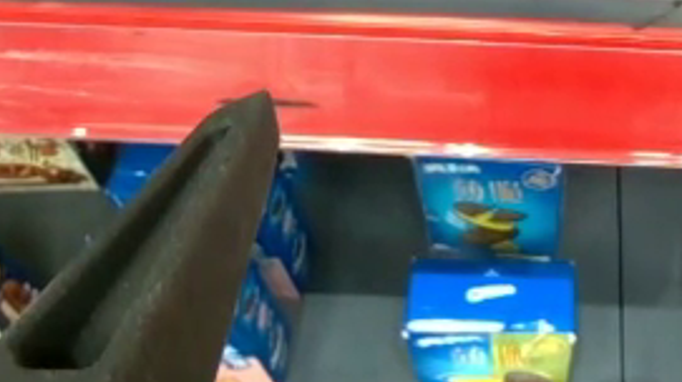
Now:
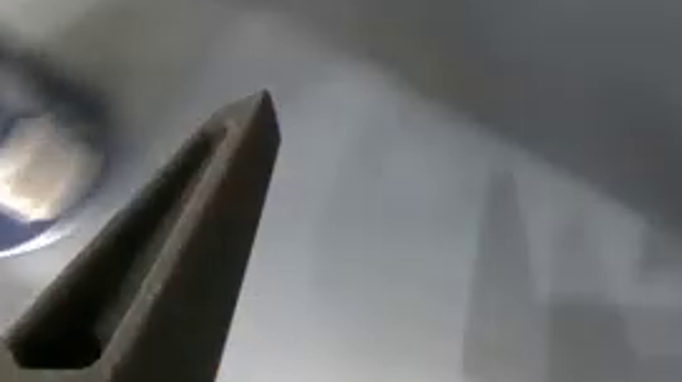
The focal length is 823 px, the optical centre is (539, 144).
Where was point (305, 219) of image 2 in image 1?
out of view
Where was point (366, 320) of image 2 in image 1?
out of view
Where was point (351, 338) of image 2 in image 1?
out of view
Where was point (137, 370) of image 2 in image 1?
on the gripper
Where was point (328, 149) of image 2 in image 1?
out of view
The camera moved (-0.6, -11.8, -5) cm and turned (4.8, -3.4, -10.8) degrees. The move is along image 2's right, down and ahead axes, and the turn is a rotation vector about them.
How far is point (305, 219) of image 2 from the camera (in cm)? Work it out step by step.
In image 1: out of view, so can't triangulate
Estimated depth ≈ 31.1 cm
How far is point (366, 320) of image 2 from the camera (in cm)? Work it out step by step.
In image 1: out of view, so can't triangulate
Estimated depth ≈ 28.9 cm
